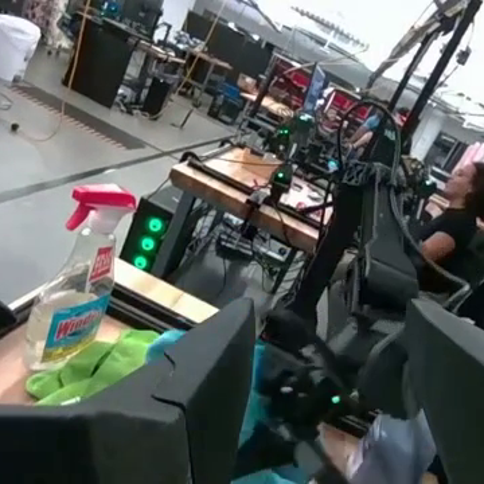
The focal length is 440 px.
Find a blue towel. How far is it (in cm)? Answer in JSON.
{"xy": [258, 414], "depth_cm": 42.0}
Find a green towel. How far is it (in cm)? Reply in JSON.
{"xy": [102, 362], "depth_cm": 58.8}
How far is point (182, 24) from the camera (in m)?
5.432
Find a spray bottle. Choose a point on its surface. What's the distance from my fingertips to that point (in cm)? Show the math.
Where the fingertips would meet: at (336, 321), depth: about 11.0 cm
Spray bottle: at (70, 304), depth: about 56.3 cm
Forward = object depth - fingertip depth = 56.3 - 11.0 = 45.3 cm
Right of the fingertips: about -30.3 cm
Down from the fingertips: about 5.7 cm
Distance = sqrt(forward^2 + right^2 + down^2) = sqrt(45.3^2 + (-30.3)^2 + 5.7^2) = 54.8 cm
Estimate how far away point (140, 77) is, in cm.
548.1
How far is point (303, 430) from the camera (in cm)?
40.8
